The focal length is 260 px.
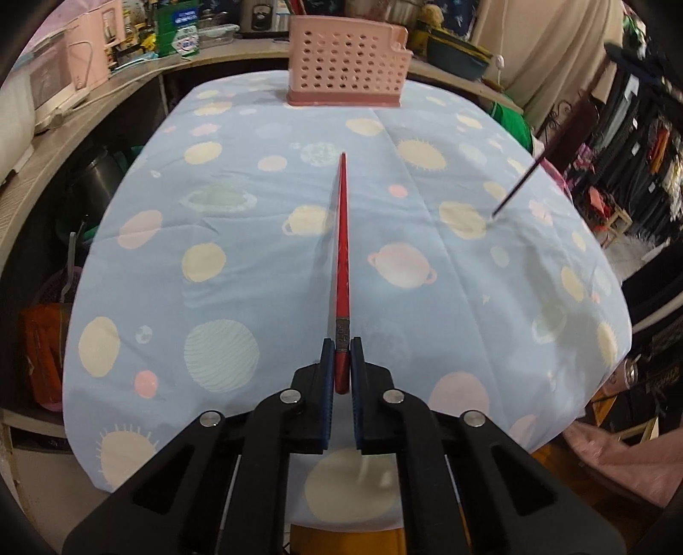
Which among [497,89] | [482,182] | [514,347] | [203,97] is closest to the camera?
[514,347]

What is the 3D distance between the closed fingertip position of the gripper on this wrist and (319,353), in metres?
0.03

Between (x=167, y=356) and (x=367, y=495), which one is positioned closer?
(x=367, y=495)

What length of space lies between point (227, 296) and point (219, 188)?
0.11 meters

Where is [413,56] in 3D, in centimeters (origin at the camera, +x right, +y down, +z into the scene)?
(25.6, -78.7, 66.2)

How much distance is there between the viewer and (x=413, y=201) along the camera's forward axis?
23.6 cm

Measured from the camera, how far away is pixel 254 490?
3.8cm

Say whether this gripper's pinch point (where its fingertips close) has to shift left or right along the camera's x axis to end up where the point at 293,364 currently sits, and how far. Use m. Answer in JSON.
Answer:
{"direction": "left", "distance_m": 0.028}

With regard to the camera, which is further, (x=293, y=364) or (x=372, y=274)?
(x=372, y=274)

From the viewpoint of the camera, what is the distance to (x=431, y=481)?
40 mm

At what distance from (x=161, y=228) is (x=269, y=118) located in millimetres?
212

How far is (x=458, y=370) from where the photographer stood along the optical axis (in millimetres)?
155

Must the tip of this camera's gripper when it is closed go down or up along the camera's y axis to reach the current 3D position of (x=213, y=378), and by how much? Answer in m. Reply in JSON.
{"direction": "down", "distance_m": 0.025}

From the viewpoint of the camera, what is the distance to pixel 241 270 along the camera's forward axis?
0.17m

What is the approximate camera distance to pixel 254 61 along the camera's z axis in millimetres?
456

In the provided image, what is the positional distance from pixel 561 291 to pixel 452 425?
0.820 ft

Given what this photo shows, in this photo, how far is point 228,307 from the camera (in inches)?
6.22

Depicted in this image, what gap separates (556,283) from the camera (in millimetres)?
212

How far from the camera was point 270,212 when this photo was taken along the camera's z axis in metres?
0.20

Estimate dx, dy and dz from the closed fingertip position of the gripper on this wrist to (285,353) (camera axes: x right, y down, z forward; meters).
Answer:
(-0.033, 0.010, 0.018)

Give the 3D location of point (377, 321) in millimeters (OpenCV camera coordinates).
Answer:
(23, 29, 168)

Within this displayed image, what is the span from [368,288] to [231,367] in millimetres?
103

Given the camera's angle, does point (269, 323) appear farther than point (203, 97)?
No

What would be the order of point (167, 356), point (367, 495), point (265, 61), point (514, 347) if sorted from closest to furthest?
1. point (367, 495)
2. point (167, 356)
3. point (514, 347)
4. point (265, 61)

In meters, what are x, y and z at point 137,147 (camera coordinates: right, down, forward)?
(-0.560, -0.355, 0.488)

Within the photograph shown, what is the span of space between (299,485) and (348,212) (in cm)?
20.1

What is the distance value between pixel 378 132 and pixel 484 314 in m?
0.25
